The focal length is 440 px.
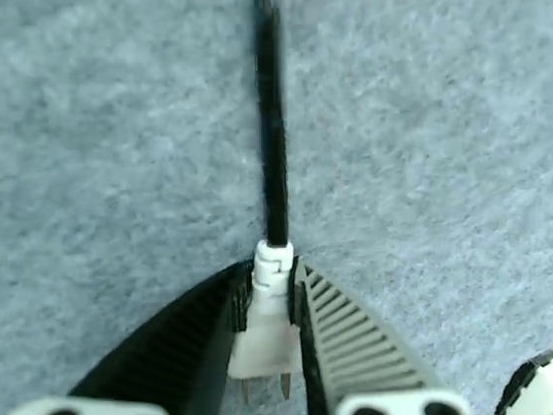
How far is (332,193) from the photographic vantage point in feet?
0.374

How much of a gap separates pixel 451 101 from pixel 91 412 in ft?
0.335

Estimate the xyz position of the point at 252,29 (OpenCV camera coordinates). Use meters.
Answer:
(-0.004, -0.033, 0.083)

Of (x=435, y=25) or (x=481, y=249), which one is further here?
(x=481, y=249)

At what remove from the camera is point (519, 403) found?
0.231 m

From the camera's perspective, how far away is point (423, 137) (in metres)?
0.114

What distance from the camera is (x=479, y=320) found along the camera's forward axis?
0.560ft

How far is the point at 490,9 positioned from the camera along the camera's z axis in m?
0.100

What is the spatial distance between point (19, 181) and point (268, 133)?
49 millimetres

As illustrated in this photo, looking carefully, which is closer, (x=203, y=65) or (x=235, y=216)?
(x=203, y=65)

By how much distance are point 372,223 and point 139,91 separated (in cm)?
7.2

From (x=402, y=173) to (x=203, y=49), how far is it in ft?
0.204

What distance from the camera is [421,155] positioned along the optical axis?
0.382 feet

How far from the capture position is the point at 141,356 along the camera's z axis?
90 millimetres

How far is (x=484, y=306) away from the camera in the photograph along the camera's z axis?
0.166 metres

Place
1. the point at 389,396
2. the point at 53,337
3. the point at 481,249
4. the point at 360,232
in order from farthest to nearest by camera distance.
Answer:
the point at 481,249 > the point at 360,232 > the point at 53,337 > the point at 389,396

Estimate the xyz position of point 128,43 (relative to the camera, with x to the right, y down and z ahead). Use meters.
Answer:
(-0.026, -0.028, 0.077)

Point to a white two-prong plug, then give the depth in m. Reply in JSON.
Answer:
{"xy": [267, 335], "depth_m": 0.128}
